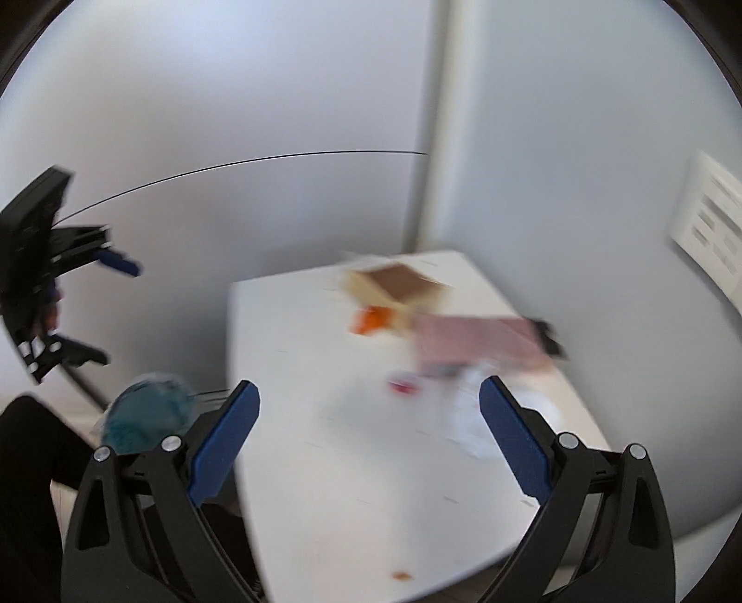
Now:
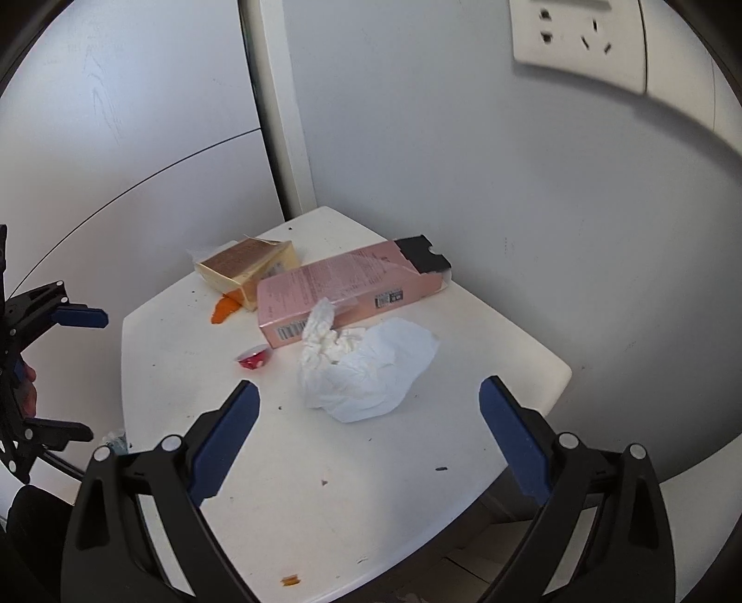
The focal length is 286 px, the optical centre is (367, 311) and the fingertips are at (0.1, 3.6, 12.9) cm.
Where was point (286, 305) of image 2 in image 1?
[451, 349]
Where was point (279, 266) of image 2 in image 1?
[435, 303]
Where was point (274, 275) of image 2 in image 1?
[429, 311]
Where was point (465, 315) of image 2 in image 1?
[560, 396]
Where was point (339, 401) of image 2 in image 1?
[476, 440]
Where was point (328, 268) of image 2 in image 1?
[490, 331]
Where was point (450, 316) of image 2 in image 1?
[551, 391]
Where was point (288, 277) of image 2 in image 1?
[456, 324]
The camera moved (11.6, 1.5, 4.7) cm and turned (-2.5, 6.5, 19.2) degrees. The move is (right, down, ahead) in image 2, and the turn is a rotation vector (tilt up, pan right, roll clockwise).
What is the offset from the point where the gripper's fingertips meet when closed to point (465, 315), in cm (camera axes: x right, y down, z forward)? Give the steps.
Match in image 1: (560, 396)
Lens distortion: too large to triangulate
Estimated depth ~ 26.8 cm
Right of the camera ~ 9.6 cm
Down from the camera ~ 0.4 cm
Offset = (right, down, depth) - fingertips = (9.6, 0.4, 26.8) - (0.1, 3.6, 12.9) = (9.5, -3.2, 13.9) cm
Would the fingertips close on that exact spot? no
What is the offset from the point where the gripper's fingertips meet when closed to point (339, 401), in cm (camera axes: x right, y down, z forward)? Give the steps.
Match in image 1: (476, 440)
Lens distortion: too large to triangulate
Estimated depth ~ 21.2 cm
Right of the camera ~ -2.1 cm
Down from the camera ~ 6.9 cm
Offset = (right, down, depth) - fingertips = (-2.1, 6.9, 21.2) - (0.1, 3.6, 12.9) = (-2.2, 3.3, 8.3) cm
Would the fingertips close on that exact spot? no
